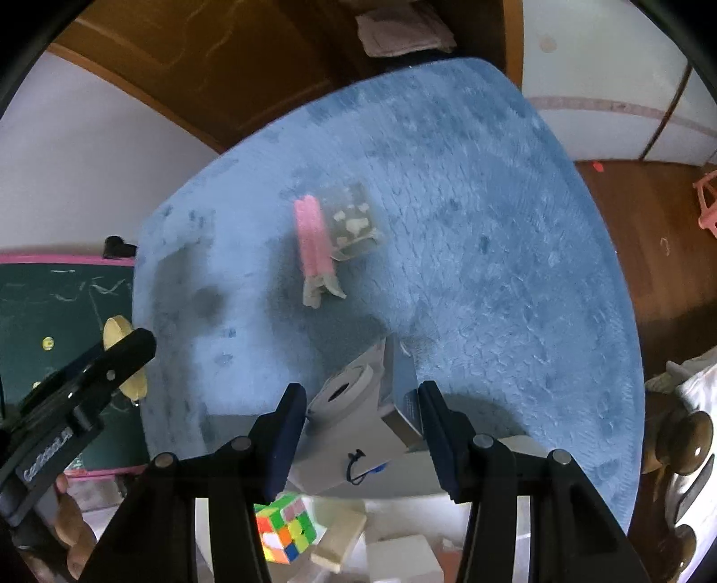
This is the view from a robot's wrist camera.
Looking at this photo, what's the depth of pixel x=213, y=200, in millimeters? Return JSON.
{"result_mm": 313}
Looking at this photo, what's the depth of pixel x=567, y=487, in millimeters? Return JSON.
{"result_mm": 50}
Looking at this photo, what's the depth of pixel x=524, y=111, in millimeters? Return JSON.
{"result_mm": 184}
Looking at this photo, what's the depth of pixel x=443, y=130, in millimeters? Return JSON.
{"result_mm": 212}
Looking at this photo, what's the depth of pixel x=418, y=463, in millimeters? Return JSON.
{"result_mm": 160}
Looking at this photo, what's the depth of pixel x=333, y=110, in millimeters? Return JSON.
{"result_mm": 261}
